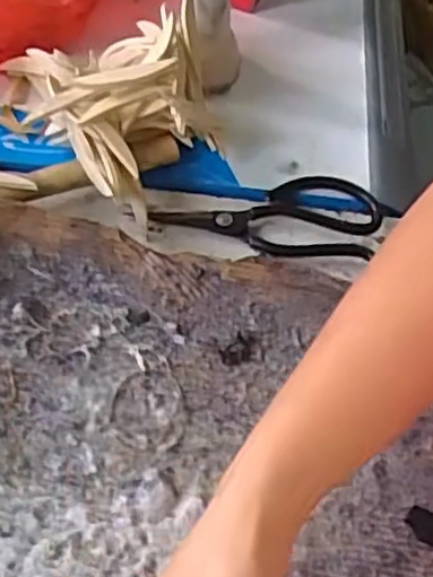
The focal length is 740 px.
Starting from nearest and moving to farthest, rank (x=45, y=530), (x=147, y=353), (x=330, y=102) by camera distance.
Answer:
(x=45, y=530) < (x=147, y=353) < (x=330, y=102)

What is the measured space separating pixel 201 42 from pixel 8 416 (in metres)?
0.325

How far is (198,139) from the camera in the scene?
0.589m

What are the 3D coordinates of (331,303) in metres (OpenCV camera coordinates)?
(0.075, 0.010, 0.502)

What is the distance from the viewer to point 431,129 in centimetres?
111.0

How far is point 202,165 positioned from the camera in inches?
23.23

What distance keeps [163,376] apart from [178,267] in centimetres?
7.8

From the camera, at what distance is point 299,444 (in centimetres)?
29.8

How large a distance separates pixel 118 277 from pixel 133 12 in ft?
1.124

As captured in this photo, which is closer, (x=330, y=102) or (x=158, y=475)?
(x=158, y=475)

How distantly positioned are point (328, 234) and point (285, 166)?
0.071 m

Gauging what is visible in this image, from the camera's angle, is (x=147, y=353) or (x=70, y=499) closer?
(x=70, y=499)

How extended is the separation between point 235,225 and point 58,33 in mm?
232

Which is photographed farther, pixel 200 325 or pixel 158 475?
pixel 200 325

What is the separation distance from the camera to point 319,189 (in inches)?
23.27

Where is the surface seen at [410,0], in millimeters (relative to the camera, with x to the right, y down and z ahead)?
(396, -594, 1585)

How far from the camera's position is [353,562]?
0.419 m

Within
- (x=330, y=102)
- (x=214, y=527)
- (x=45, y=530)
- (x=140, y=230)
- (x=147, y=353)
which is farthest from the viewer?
(x=330, y=102)

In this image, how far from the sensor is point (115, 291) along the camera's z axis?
0.488 meters

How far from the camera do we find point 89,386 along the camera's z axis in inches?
17.99

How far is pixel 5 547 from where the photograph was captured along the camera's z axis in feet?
1.298

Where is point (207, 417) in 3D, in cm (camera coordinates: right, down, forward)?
(-0.6, 7.9, 45.5)

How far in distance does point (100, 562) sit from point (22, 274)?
19.0cm
